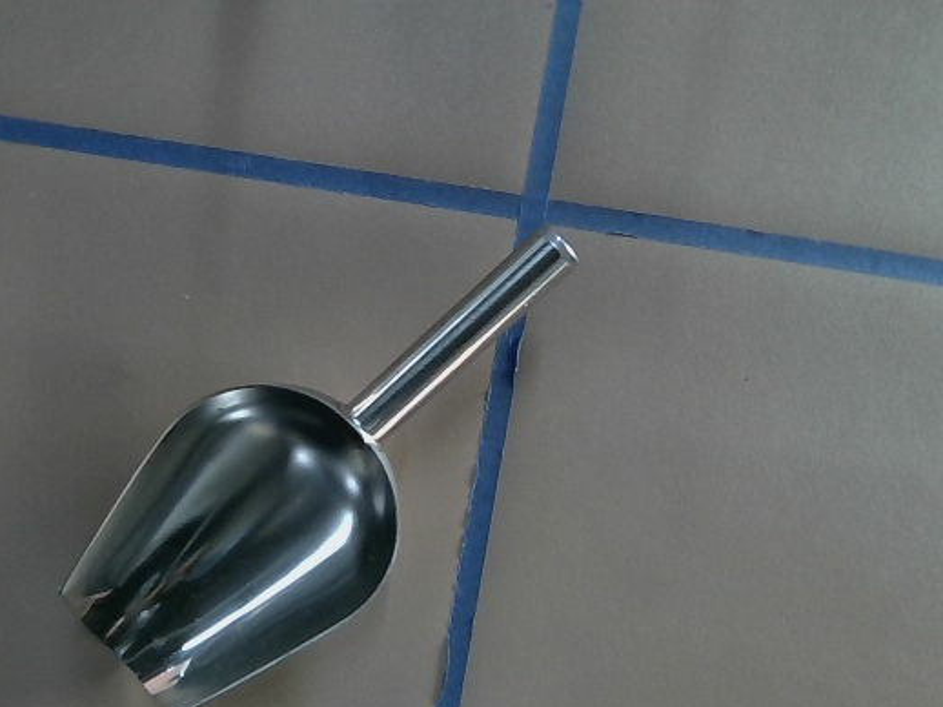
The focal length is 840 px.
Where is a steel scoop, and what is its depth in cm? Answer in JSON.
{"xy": [248, 536], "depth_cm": 31.7}
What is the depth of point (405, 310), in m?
0.34
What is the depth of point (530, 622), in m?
0.35
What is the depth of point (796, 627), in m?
0.34
